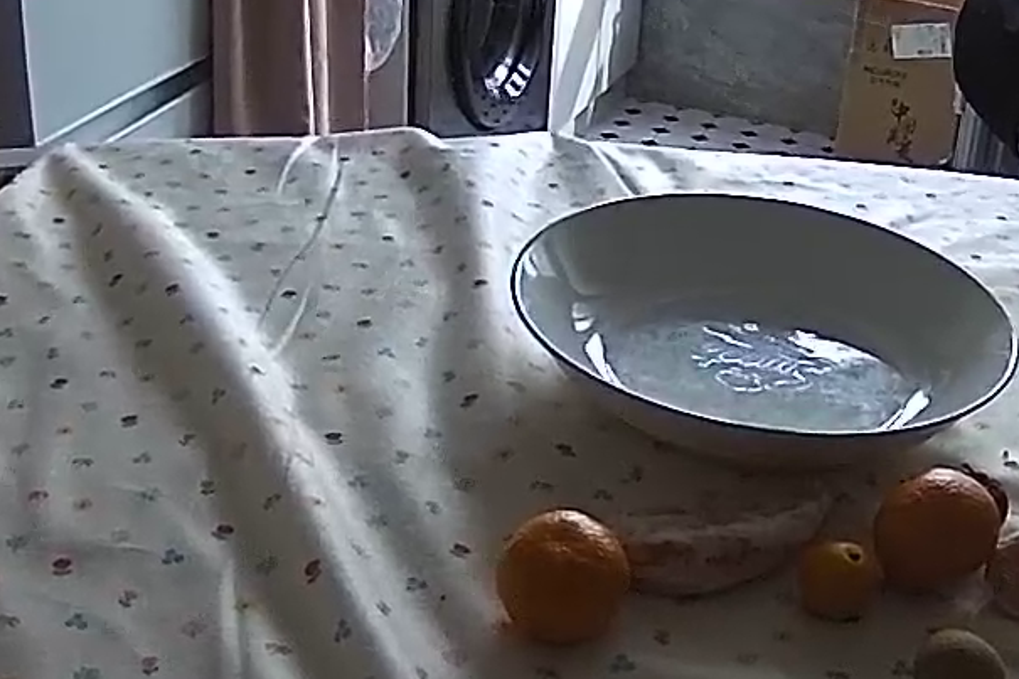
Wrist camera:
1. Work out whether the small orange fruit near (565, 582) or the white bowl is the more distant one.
the white bowl
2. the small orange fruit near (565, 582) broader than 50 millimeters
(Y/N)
N
